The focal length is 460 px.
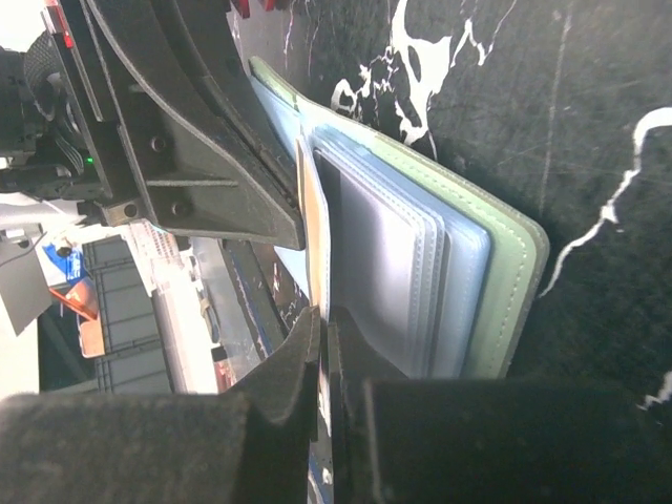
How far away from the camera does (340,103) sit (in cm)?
16.5

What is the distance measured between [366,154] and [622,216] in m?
0.071

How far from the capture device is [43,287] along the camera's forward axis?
1.193 metres

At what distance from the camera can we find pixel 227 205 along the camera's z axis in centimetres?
18.9

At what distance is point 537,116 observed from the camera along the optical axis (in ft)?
0.289

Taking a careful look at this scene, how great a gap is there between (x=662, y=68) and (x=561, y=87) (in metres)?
0.018

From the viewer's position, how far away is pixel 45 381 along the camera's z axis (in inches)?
106.97

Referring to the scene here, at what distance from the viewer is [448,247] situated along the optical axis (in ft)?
0.339

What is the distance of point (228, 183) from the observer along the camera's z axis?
7.00 inches

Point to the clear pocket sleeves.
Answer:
[391, 269]

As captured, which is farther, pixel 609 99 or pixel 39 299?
pixel 39 299

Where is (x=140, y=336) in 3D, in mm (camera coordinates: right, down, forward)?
(-1118, 483, 2576)

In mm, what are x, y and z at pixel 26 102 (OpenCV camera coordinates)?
(-153, -74, 222)

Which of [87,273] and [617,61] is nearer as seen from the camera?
[617,61]

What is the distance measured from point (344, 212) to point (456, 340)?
0.050m

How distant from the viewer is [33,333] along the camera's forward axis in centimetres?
285.0

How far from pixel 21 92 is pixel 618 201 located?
258 millimetres

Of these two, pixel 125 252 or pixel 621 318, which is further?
pixel 125 252
